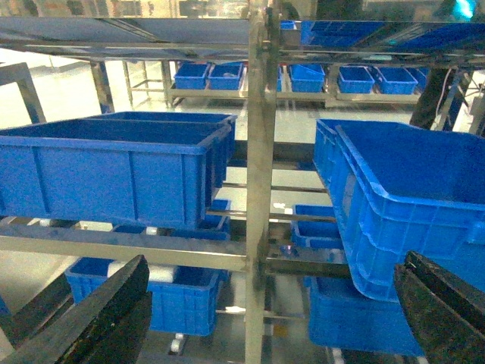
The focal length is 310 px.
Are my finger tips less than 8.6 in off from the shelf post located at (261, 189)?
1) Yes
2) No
2
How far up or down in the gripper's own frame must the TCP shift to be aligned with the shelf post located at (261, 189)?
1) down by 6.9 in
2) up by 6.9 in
1
